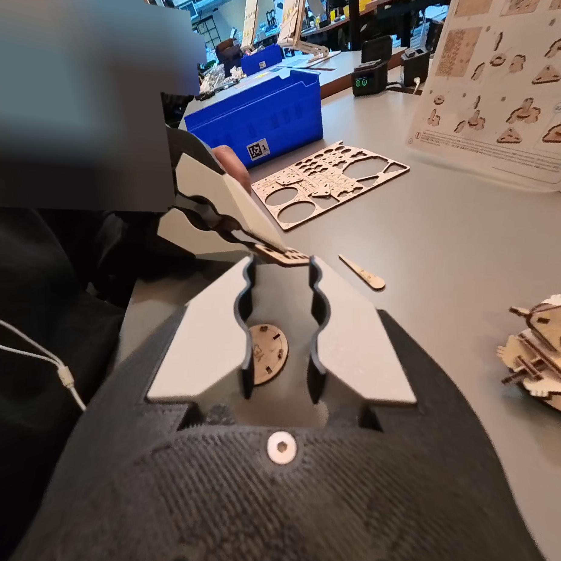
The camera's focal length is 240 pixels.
Looking through the camera, the small wooden stick at <364, 273> is about two hundred twenty-two millimetres away.
The z-distance from the camera to the spot at <188, 107> is one thousand three hundred ninety-seven millimetres.
In this image, the depth of the cut-out wooden sheet at <326, 183> is roughly three hundred fifty-nine millimetres.
From the lens, the spot at <465, 279> is about one hundred ninety millimetres away.
